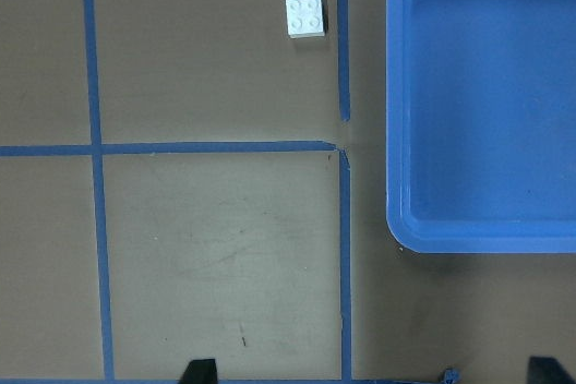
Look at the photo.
**Which way should I jog the tool to line it up with the white block, left or right?
a) left b) right**
a)

**What is the Euclidean distance from the gripper fingertips to the blue tray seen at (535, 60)?
a) 195mm b) 397mm**
b)

**Along the tool's pointing axis, how far past the tip is the white block?
a) 174mm b) 614mm c) 327mm**
c)

